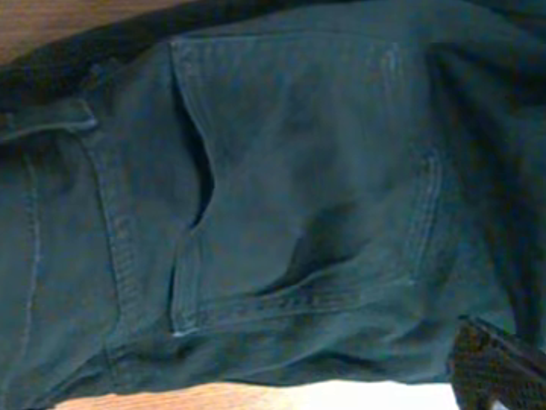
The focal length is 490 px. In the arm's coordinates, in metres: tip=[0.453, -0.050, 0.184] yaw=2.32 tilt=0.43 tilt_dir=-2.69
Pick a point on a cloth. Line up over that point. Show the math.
Cloth: pixel (319, 163)
Going straight down, the gripper lands at: (174, 241)
Offset right in the picture ≈ 0.072 m
Offset up in the picture ≈ 0.032 m
Picture right, in the arm's axes = (cos(yaw), sin(yaw)) = (cos(2.32), sin(2.32)) = (-0.681, 0.732)
Picture up, in the arm's axes = (-sin(yaw), cos(yaw)) = (-0.732, -0.681)
Move = offset right · picture right + offset up · picture up = 0.072 · (-0.681, 0.732) + 0.032 · (-0.732, -0.681) = (-0.072, 0.031) m
Target = tip + move = (0.453, -0.050) + (-0.072, 0.031) = (0.381, -0.019) m
Distance to move = √((-0.072)² + 0.031²) = 0.078 m
Lined up before the move (within 0.02 m)? 0.078 ≥ 0.02, so no
